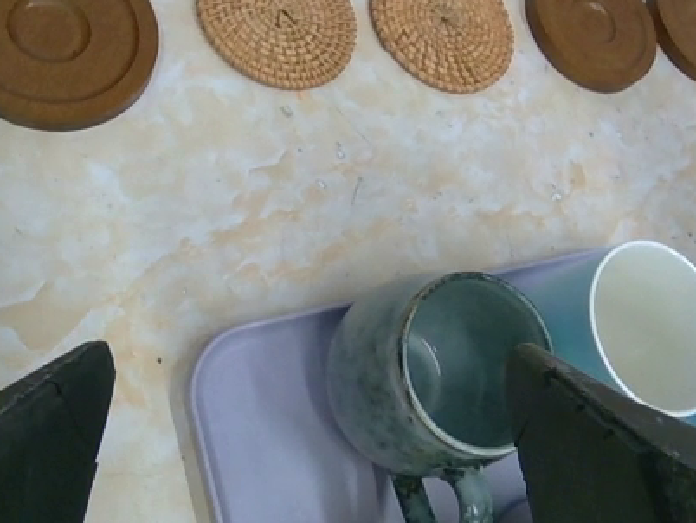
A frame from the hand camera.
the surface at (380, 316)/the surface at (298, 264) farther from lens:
The surface at (298, 264).
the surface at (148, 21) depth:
0.360 metres.
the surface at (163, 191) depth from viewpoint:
0.347 metres.
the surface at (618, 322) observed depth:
0.365 metres.
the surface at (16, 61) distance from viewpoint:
0.326 metres.
